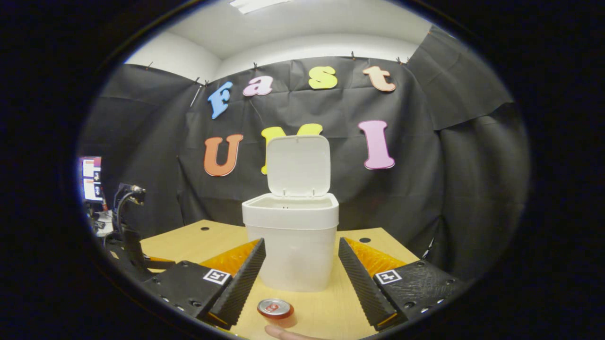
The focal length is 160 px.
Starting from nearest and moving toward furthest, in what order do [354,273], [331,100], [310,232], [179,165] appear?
[354,273] < [310,232] < [331,100] < [179,165]

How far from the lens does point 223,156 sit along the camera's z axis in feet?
2.838

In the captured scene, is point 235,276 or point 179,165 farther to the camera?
point 179,165

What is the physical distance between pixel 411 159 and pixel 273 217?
0.774 metres

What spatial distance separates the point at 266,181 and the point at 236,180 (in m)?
0.195

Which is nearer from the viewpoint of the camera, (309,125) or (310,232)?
(310,232)

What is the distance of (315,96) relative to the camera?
0.810 metres

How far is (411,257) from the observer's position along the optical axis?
374 mm

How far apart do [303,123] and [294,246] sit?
733 millimetres

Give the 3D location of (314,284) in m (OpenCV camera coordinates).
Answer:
(0.024, 0.306, 0.277)

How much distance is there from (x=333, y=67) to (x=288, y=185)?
0.994 meters

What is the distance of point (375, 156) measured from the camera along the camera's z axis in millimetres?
693

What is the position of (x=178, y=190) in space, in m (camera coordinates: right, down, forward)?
(-0.961, 0.127, 0.843)

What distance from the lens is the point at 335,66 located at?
0.786 m

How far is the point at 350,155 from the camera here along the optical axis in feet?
2.419

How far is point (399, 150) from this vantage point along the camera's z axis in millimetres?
678

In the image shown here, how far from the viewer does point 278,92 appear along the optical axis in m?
0.858

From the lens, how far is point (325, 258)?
0.271 m

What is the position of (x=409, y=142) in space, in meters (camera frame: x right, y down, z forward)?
(0.574, -0.202, 0.663)

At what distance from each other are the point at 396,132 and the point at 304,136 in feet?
1.862

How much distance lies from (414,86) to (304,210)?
110.0 cm

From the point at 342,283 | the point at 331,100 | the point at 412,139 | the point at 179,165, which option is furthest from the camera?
the point at 179,165
